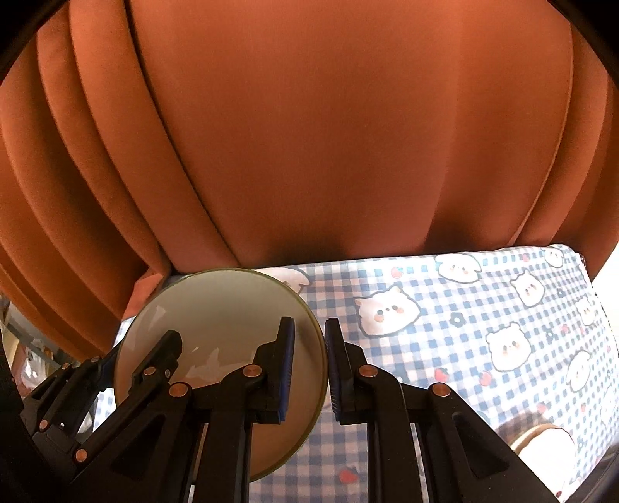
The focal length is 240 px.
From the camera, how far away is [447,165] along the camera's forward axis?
27.9 centimetres

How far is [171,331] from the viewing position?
0.13 m

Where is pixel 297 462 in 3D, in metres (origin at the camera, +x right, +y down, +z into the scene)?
(-0.012, 0.238, 0.214)

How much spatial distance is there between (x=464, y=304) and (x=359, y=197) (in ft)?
0.84

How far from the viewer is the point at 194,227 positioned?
33.4 cm

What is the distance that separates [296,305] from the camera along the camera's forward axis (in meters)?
0.12

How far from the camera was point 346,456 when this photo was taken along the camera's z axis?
0.22 metres

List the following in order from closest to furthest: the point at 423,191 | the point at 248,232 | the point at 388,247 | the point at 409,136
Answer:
the point at 409,136
the point at 423,191
the point at 248,232
the point at 388,247

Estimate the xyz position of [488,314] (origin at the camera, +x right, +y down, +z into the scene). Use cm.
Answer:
(31.4, 8.5, 31.9)

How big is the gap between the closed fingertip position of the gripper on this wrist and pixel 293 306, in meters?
0.02

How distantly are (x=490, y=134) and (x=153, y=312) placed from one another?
0.43 metres

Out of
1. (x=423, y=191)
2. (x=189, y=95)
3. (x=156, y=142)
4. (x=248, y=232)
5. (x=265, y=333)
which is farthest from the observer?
(x=248, y=232)

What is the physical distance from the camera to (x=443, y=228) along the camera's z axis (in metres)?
0.38

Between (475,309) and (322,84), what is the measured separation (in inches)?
15.91

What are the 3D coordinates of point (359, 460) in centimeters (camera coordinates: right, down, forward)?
(6.3, 23.4, 21.0)

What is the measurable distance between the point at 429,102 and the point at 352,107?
3.91 inches

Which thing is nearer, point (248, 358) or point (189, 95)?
point (248, 358)

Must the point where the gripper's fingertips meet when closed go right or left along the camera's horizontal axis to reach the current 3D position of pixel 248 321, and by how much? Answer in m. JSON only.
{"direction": "left", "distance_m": 0.036}

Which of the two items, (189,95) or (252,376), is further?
(189,95)

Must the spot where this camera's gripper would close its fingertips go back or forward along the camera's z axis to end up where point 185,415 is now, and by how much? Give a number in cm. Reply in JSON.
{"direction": "back", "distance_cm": 7.5}

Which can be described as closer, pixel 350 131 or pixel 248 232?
pixel 350 131

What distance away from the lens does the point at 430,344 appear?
304 mm

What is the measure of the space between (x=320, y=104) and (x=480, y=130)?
22.7 cm

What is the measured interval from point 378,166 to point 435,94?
12.9 centimetres

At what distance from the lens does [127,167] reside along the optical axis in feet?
0.75

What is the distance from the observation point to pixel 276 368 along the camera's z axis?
3.08 inches

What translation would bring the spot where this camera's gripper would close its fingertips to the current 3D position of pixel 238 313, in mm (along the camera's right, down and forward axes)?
(-42, -8, 7)
